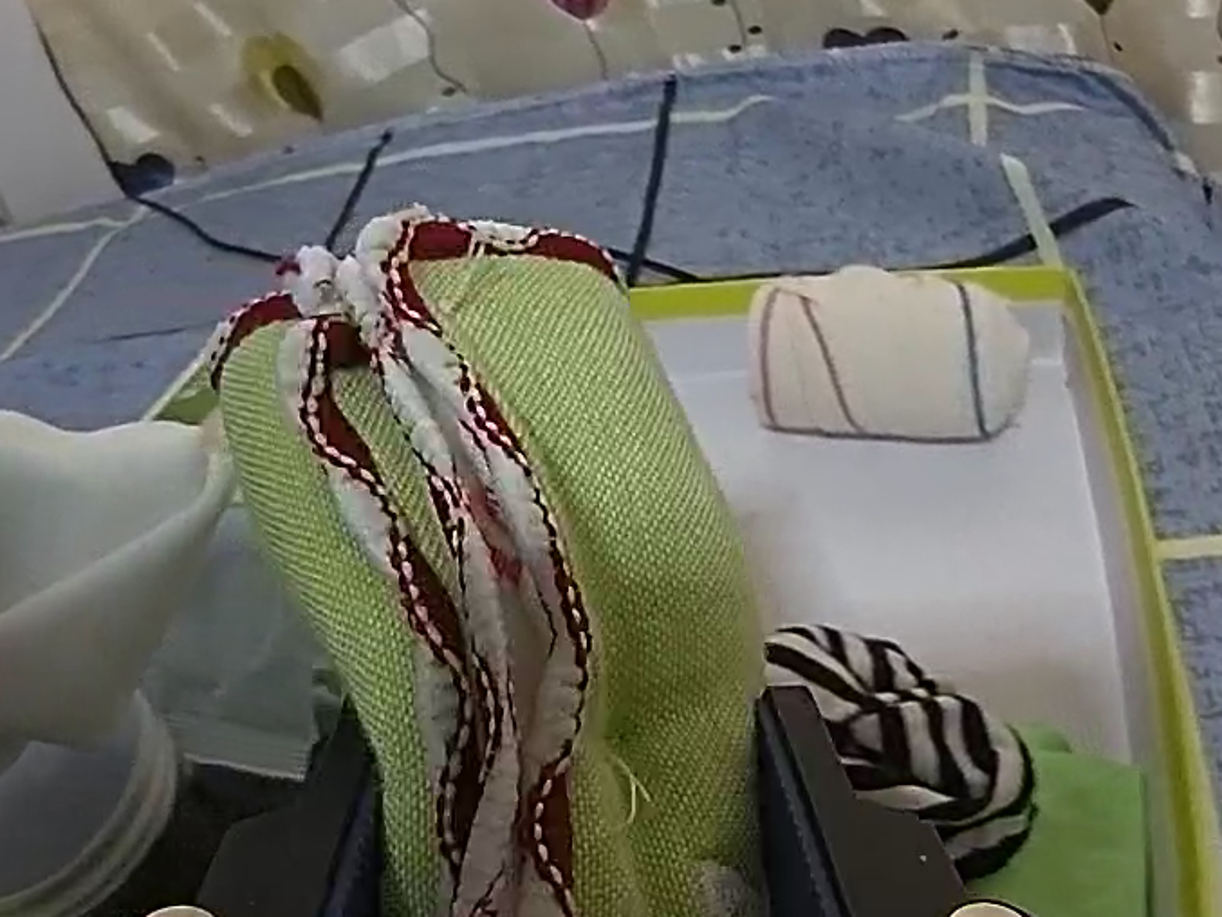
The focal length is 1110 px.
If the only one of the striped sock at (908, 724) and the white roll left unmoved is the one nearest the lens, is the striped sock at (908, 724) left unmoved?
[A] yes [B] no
[A]
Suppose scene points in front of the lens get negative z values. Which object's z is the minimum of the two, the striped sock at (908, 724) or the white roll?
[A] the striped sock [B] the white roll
[B]
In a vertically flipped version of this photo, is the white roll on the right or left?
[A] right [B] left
[A]
